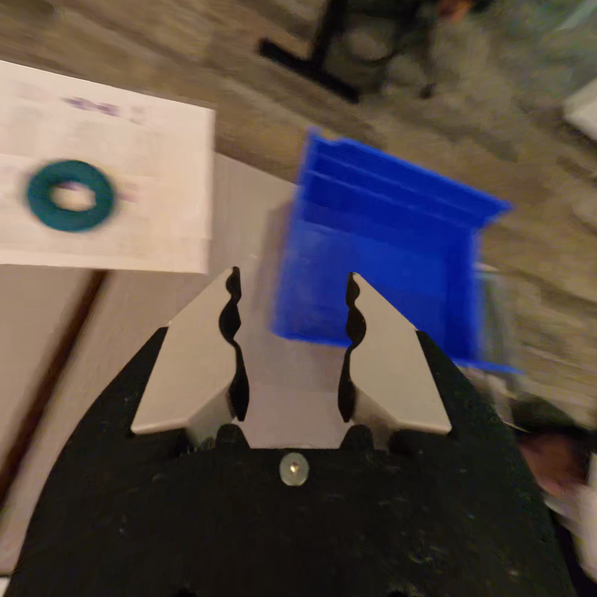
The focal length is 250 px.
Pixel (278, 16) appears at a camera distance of 1298 mm.
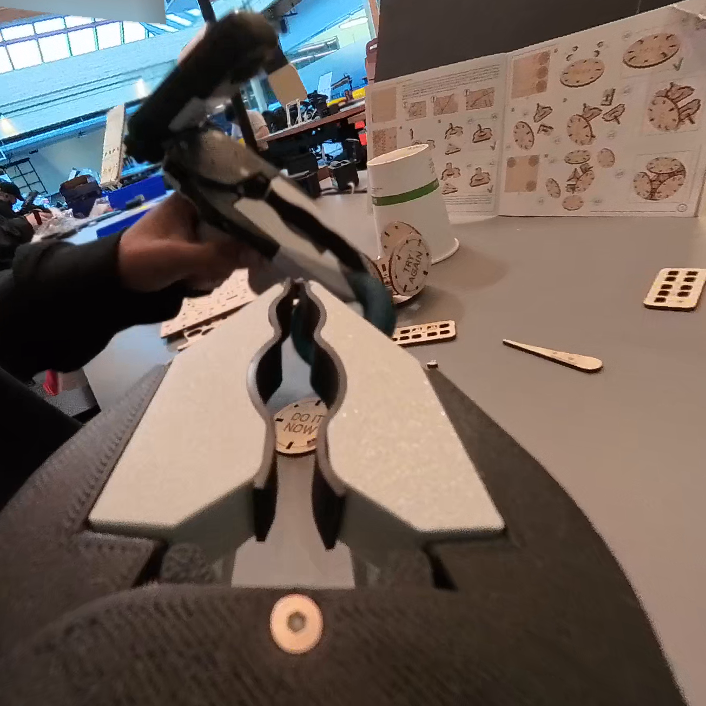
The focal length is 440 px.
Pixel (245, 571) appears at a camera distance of 210 mm.
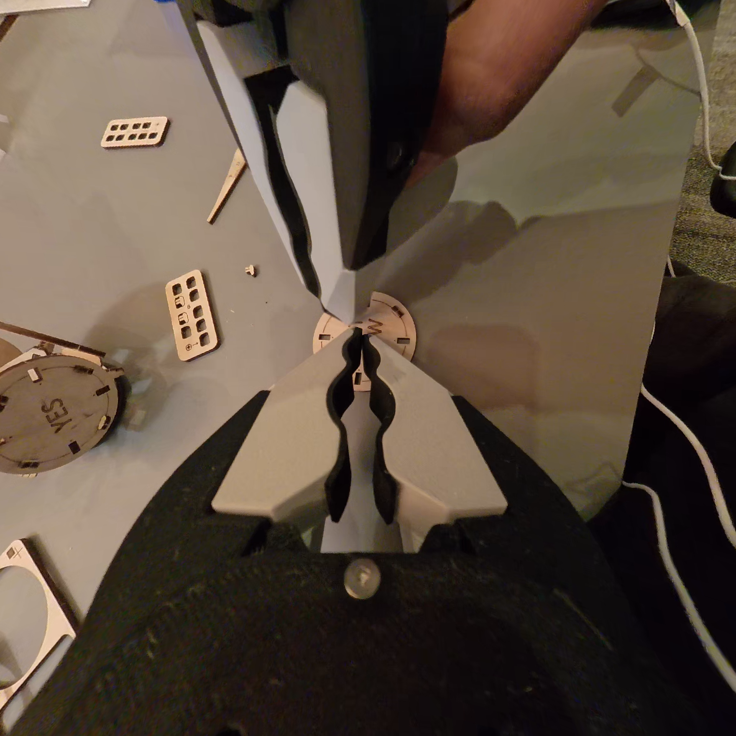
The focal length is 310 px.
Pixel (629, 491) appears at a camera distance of 122 mm.
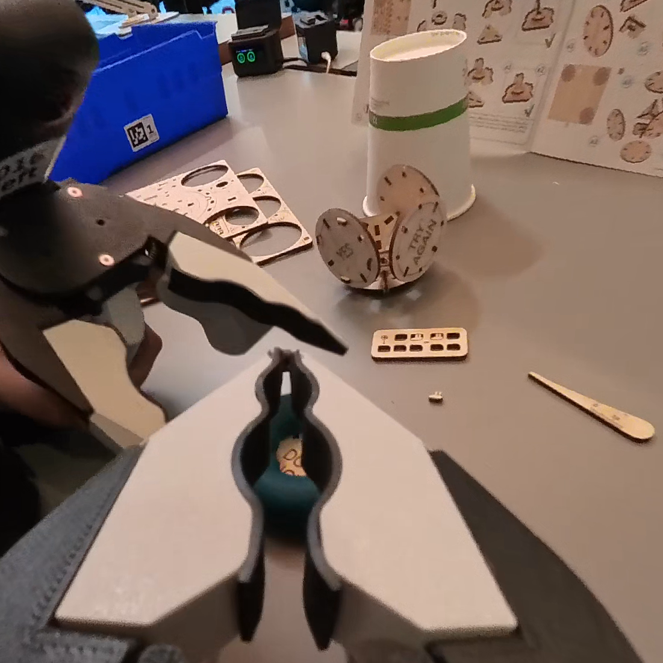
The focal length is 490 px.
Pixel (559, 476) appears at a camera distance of 217 mm.
